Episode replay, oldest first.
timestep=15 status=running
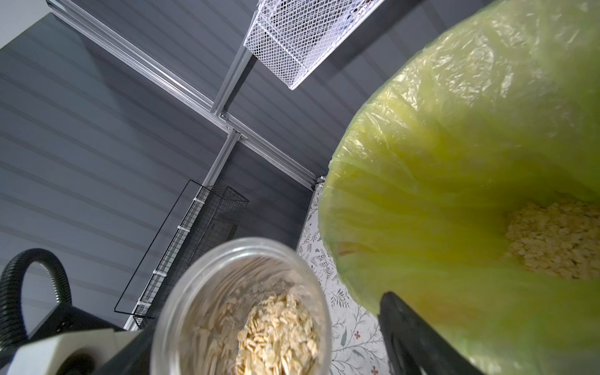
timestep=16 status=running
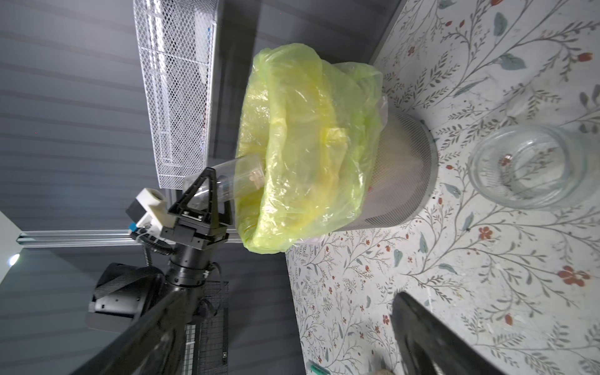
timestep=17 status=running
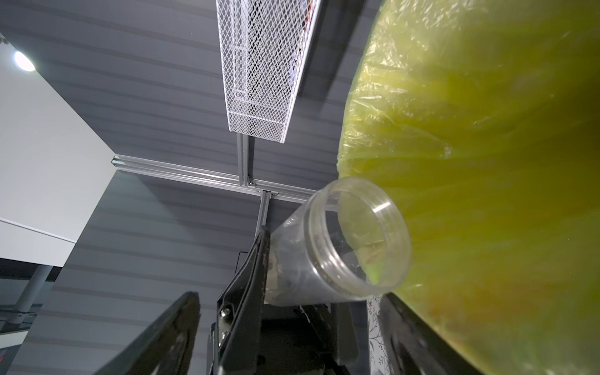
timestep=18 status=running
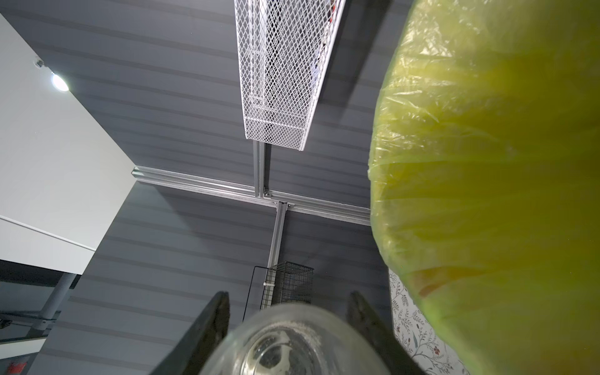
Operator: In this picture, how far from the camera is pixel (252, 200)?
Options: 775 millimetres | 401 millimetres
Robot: 775 millimetres
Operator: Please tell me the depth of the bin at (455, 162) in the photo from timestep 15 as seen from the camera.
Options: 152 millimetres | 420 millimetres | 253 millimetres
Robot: 253 millimetres
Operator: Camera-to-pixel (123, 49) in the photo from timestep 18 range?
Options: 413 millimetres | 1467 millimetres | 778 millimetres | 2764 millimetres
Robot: 413 millimetres
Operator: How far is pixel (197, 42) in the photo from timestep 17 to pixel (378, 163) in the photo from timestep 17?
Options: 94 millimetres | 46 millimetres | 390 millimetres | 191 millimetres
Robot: 390 millimetres
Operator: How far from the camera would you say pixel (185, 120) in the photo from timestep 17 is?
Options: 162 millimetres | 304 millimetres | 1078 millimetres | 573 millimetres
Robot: 573 millimetres
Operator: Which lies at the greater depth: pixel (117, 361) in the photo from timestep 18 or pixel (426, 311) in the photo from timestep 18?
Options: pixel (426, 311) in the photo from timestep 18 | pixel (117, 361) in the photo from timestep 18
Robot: pixel (117, 361) in the photo from timestep 18
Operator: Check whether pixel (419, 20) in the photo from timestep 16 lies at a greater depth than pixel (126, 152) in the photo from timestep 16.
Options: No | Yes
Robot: No
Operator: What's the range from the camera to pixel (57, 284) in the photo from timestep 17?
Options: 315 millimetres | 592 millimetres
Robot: 592 millimetres
